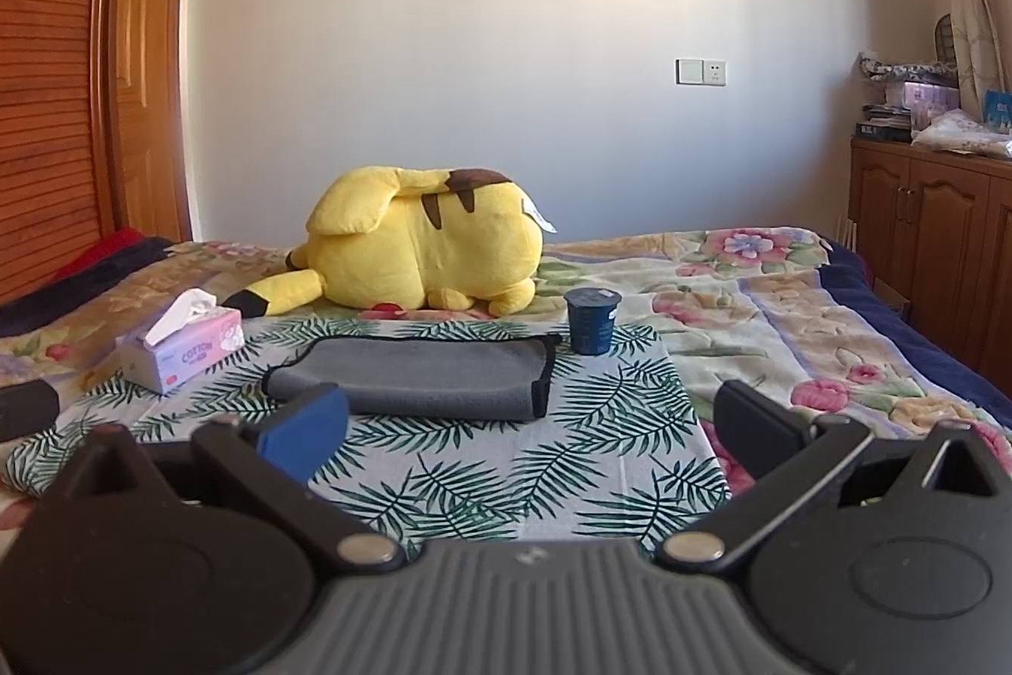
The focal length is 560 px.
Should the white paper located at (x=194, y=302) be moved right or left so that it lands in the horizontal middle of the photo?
Right
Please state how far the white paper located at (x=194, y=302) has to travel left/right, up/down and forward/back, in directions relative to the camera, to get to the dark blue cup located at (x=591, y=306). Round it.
Right: 48cm, down: 0cm, forward: 4cm
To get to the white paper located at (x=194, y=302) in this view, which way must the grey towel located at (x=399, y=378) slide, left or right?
Left
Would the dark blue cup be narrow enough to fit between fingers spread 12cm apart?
Yes
